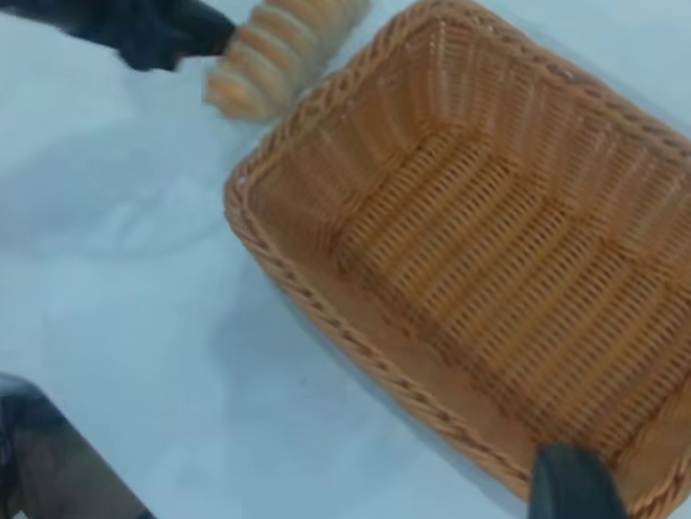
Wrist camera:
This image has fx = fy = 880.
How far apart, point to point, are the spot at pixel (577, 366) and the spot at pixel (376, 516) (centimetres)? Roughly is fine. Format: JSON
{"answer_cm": 14}
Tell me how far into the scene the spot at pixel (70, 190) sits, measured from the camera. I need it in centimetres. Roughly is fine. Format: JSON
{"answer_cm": 62}
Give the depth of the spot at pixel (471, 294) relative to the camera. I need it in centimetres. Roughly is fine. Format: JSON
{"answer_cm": 53}
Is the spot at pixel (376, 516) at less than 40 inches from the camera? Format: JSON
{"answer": true}
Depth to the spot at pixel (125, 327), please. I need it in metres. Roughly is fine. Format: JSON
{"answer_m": 0.57}
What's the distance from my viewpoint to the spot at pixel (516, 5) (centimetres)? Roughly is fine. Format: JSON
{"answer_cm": 62}
